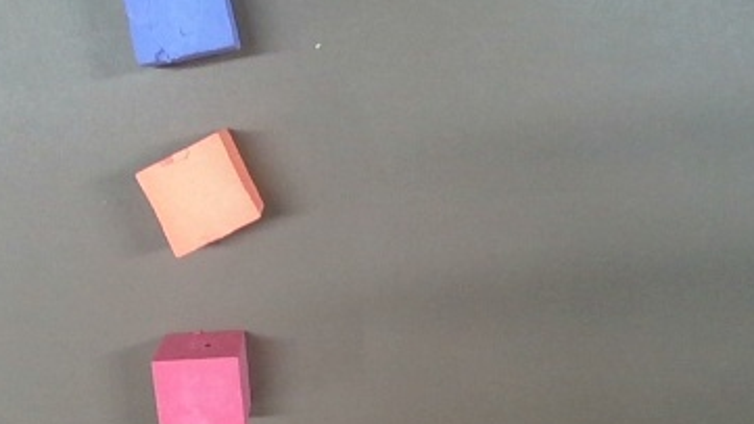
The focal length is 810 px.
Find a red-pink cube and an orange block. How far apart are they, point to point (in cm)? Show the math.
Red-pink cube: at (201, 381), depth ≈ 55.6 cm
Orange block: at (201, 191), depth ≈ 52.6 cm
Gap across the image ≈ 12.5 cm
Depth gap = 55.6 − 52.6 = 3.0 cm
Total distance = √(gap across the image² + depth gap²) = √(12.5² + 3.0²) = 12.9 cm
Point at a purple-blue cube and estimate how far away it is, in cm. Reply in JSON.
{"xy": [178, 5], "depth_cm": 48.5}
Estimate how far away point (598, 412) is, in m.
0.616
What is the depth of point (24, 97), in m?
0.557
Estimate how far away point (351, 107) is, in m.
0.555
